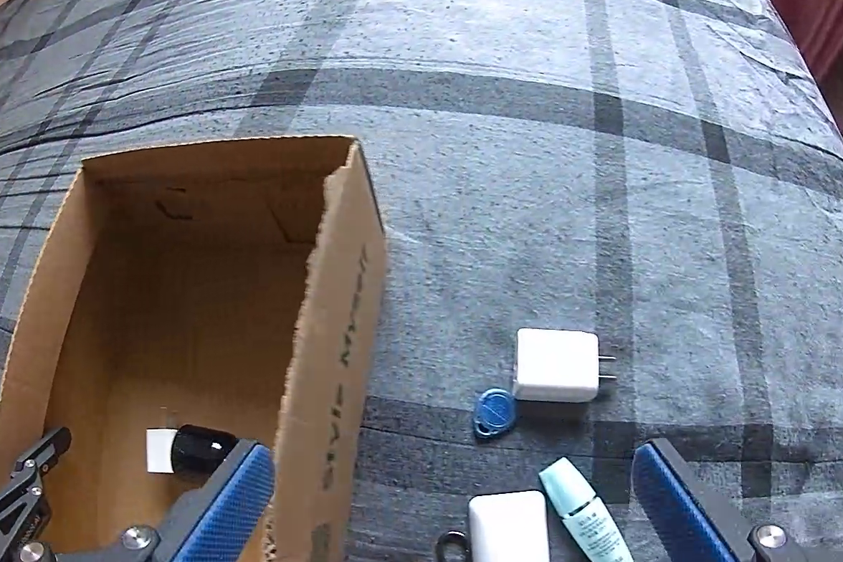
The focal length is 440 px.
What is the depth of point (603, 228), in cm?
31.8
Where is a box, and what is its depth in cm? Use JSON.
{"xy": [321, 392], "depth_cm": 18.5}
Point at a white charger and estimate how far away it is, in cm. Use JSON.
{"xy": [554, 365], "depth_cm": 26.3}
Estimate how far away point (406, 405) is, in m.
0.272
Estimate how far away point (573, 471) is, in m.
0.249
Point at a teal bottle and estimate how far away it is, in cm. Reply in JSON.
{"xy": [586, 521], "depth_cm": 23.1}
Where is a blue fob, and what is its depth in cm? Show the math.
Pixel: (493, 413)
Edge pixels: (494, 388), (494, 438)
Apparent span = 438 - 388 = 50 px
Actual span ≈ 3.2 cm
Depth = focal length · actual span / apparent span = 440 · 3.2 / 50 = 28.2 cm
